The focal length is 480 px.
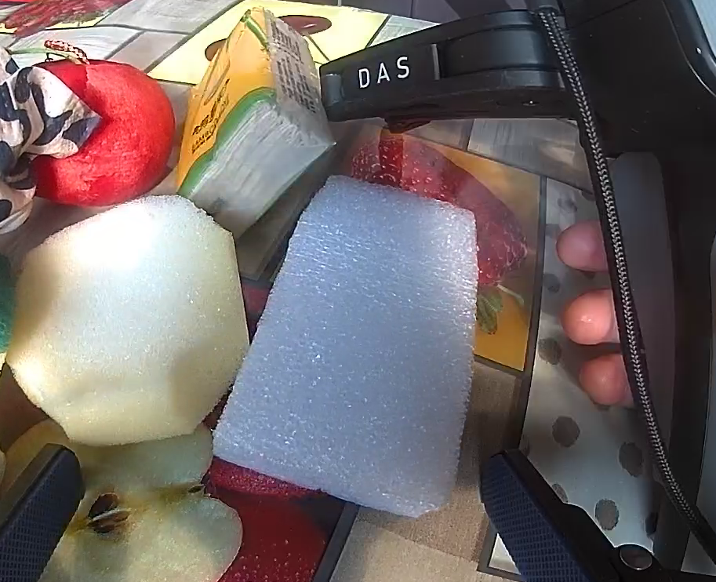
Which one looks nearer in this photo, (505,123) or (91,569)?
(91,569)

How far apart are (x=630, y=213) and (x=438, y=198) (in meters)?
0.084

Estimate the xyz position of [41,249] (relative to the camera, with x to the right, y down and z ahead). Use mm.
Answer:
(-87, -13, 113)

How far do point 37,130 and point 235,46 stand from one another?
0.070 m

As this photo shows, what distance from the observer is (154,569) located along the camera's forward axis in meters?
0.089

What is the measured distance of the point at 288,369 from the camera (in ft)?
0.313

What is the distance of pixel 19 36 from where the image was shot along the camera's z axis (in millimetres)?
264

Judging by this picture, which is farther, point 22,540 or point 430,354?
point 430,354

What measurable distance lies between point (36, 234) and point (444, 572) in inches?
6.65

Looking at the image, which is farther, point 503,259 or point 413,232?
point 503,259

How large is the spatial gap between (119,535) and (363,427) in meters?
0.063

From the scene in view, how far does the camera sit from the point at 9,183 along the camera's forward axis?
3.88 inches

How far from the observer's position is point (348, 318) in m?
0.105

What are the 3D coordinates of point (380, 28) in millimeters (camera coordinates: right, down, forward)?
(19, -160, 265)

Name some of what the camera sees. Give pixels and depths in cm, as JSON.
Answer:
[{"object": "round sponge", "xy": [131, 320], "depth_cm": 10.1}, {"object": "white foam block", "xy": [352, 350], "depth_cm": 10.0}]

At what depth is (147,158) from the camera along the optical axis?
0.139 meters

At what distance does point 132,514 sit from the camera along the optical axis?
0.096 m

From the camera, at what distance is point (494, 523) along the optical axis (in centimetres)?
10.1
